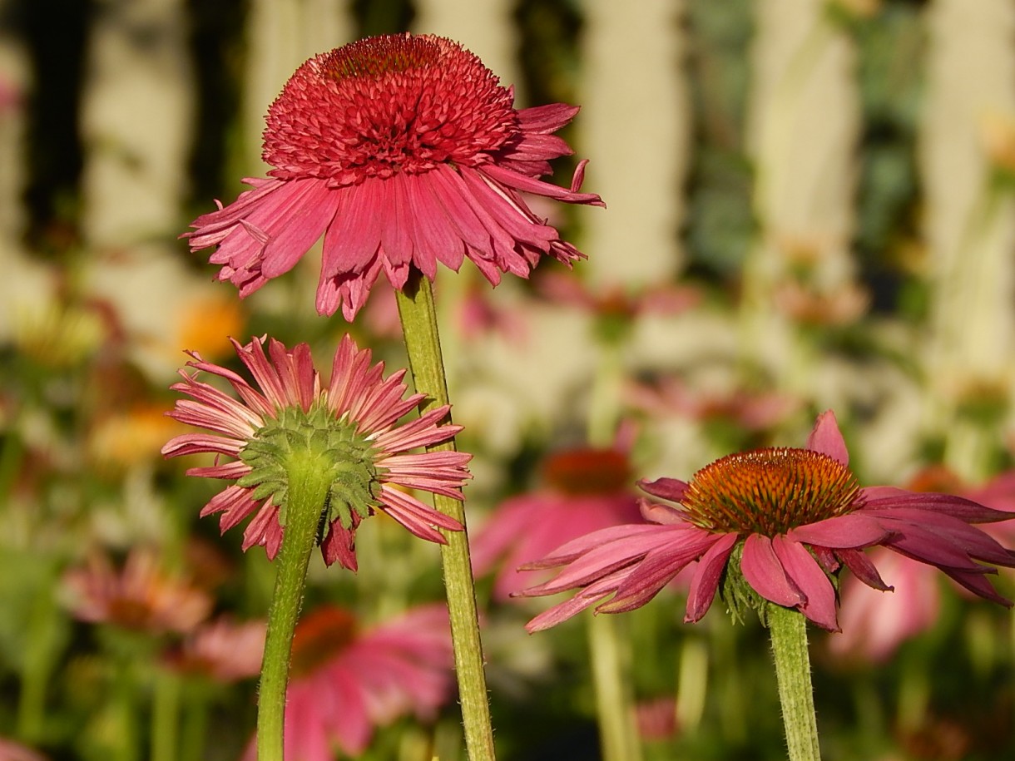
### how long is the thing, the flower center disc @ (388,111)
48 mm.

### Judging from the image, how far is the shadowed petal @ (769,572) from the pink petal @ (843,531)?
15 mm.

